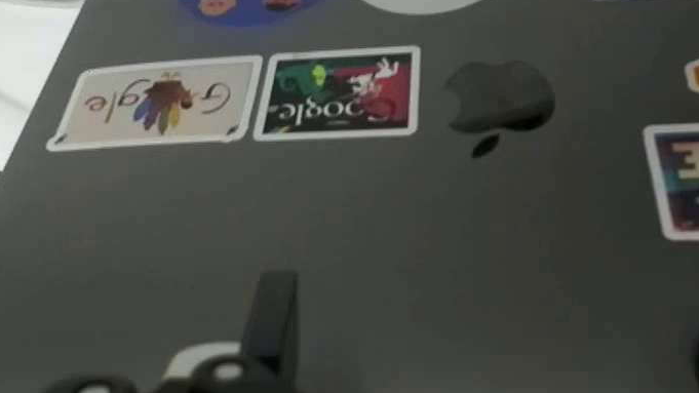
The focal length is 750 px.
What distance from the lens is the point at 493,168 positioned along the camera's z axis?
200mm

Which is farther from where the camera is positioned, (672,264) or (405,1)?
(405,1)

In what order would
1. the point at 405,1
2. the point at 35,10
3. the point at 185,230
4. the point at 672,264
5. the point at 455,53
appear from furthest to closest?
the point at 35,10 → the point at 405,1 → the point at 455,53 → the point at 185,230 → the point at 672,264

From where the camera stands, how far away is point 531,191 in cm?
19.3

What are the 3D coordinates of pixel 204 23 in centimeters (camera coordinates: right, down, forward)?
(-4.9, -5.9, 25.9)

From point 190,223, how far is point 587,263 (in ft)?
0.338

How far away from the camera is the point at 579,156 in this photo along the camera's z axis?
198 millimetres

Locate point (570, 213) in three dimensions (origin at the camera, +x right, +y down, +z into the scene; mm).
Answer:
(55, 4, 187)

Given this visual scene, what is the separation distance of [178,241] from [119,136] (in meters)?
0.047

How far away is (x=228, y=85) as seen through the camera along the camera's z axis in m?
0.236

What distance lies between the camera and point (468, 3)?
0.245m

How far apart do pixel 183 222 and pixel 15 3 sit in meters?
0.205

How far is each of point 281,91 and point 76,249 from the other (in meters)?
0.075

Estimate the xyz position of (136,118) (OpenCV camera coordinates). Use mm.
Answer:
(-65, -24, 232)

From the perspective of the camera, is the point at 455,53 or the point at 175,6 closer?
the point at 455,53

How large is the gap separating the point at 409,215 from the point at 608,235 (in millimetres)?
49

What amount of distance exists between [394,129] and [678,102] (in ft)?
0.256

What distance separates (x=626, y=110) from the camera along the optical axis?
206 mm

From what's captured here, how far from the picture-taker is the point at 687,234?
0.179 m

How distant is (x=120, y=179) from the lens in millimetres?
217

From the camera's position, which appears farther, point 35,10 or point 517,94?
point 35,10

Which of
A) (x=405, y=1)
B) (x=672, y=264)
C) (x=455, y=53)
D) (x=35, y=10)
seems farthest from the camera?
(x=35, y=10)

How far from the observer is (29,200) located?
0.217 meters
